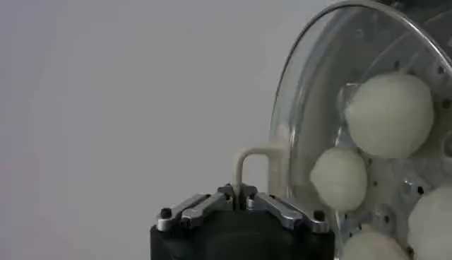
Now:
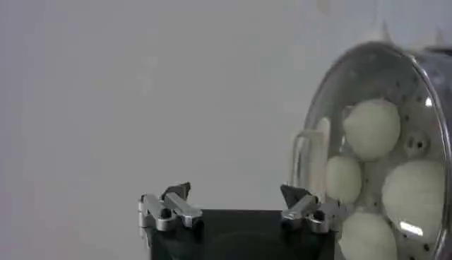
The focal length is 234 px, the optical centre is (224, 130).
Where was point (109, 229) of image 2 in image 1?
[75, 246]
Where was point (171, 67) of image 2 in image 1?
[104, 41]
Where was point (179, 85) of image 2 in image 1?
[119, 64]
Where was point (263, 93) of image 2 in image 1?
[228, 59]
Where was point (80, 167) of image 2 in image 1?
[20, 183]
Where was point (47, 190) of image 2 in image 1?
out of view
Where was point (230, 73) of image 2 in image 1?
[182, 38]
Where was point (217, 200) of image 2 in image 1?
[193, 194]
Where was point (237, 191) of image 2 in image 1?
[214, 182]
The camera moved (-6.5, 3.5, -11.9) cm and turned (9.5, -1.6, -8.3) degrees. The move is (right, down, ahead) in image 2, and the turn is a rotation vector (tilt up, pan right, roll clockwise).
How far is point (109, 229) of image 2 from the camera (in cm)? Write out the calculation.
In image 1: (75, 246)
Lens distortion: small
Without the rotation = (75, 246) rotated by (-9.5, 1.6, 8.3) degrees = (51, 271)
Disparity in x = 51 − 109 = -58 px
Pixels from centre = 51 − 224 = -173 px
Depth = (focal length × move right − pixels from centre × move ahead) / disparity = (234 × (-6.5) − (-173) × (-11.9)) / (-58) = (-1521 − 2058.7) / (-58) = -3579.7 / (-58) = 61.7 cm
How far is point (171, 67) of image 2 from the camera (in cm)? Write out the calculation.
In image 1: (104, 41)
Lens distortion: small
Without the rotation = (104, 41) rotated by (-9.5, 1.6, 8.3) degrees = (128, 69)
Disparity in x = 128 − 171 = -43 px
Pixels from centre = 128 − 224 = -96 px
Depth = (focal length × move right − pixels from centre × move ahead) / disparity = (234 × (-6.5) − (-96) × (-11.9)) / (-43) = (-1521 − 1142.4) / (-43) = -2663.4 / (-43) = 61.9 cm
